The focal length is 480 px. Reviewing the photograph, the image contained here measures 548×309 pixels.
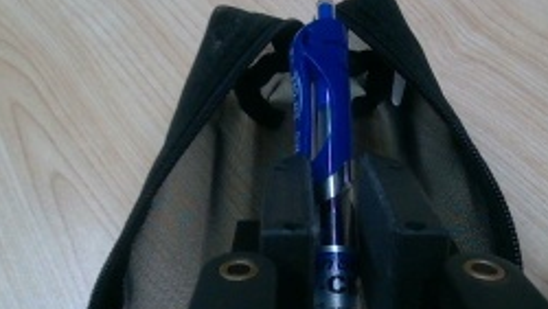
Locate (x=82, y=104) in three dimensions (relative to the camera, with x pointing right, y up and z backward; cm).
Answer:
(-9.1, 2.4, -23.0)

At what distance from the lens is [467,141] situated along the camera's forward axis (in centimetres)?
11.6

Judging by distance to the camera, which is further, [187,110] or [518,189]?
[518,189]

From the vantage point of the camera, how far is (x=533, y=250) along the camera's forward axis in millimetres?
170

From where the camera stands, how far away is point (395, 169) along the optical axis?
0.309 ft

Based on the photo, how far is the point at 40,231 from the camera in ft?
0.66

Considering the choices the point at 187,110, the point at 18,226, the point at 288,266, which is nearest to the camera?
the point at 288,266

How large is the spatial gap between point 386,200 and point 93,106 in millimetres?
182

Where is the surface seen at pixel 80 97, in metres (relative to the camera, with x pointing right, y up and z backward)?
(-0.093, 0.027, -0.232)

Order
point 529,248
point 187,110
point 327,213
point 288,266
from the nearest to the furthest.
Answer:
1. point 288,266
2. point 327,213
3. point 187,110
4. point 529,248

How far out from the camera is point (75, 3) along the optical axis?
0.26 metres

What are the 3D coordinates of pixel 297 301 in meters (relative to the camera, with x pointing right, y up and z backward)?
(0.004, -0.024, -0.076)

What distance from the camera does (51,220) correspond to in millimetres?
202

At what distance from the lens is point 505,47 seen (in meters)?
0.21

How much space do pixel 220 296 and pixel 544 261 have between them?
0.487 feet

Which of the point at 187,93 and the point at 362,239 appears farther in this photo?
the point at 187,93

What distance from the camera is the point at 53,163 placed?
0.706 ft

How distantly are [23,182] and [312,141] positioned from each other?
6.26 inches

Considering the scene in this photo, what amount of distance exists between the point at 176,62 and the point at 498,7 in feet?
0.51

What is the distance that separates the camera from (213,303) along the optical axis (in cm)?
6.4

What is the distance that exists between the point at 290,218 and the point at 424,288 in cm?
2.4

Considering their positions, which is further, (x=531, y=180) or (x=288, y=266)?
(x=531, y=180)
